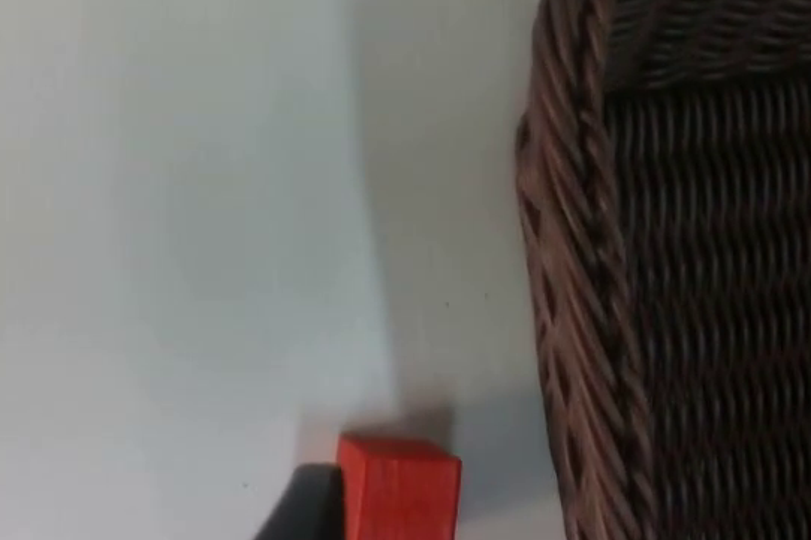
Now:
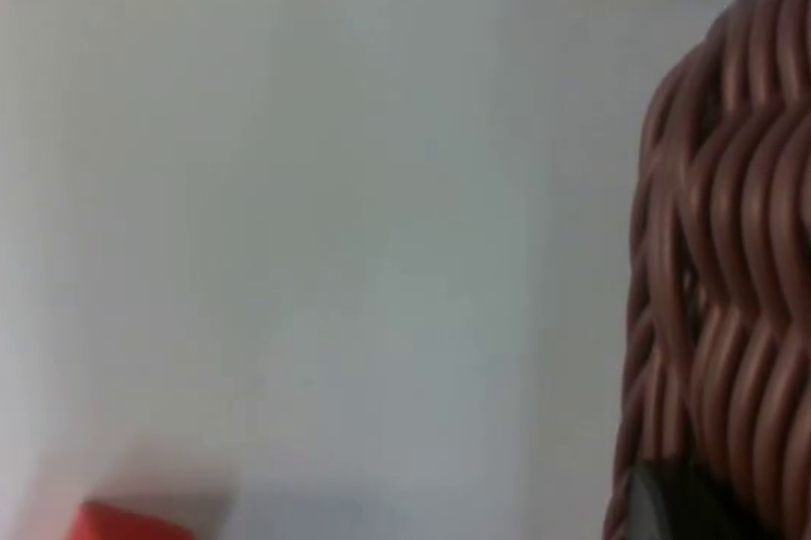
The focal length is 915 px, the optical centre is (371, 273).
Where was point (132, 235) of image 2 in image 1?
[314, 217]
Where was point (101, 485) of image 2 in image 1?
[348, 420]
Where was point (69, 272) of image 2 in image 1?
[277, 258]
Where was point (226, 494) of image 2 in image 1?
[448, 406]
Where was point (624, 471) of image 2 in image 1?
on the gripper
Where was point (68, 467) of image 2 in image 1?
[320, 411]
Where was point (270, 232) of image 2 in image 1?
[417, 185]
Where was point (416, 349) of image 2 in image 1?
hidden
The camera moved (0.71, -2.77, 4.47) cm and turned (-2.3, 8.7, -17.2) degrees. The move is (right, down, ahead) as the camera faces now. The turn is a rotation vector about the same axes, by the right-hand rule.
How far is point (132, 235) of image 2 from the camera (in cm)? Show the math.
Match in image 1: (314, 217)
Lens distortion: small
With the camera's turn undone = (314, 217) rotated by (2.3, -8.7, 17.2) degrees = (199, 143)
Shift in y = 143 - 235 = -92 px
Pixels from centre = 143 - 273 = -130 px
Depth = (focal length × move down - pixels from centre × move ahead) / shift = (915 × (-2.77) - (-130) × 4.47) / (-92) = (-2534.55 - (-581.1)) / (-92) = -1953.45 / (-92) = 21.2 cm
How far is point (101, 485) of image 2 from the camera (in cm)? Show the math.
Match in image 1: (348, 420)
Lens distortion: small
With the camera's turn undone = (348, 420) rotated by (2.3, -8.7, 17.2) degrees = (172, 351)
Shift in y = 351 - 485 = -134 px
Pixels from centre = 351 - 273 = 78 px
Depth = (focal length × move down - pixels from centre × move ahead) / shift = (915 × (-2.77) - 78 × 4.47) / (-134) = (-2534.55 - 348.66) / (-134) = -2883.21 / (-134) = 21.5 cm
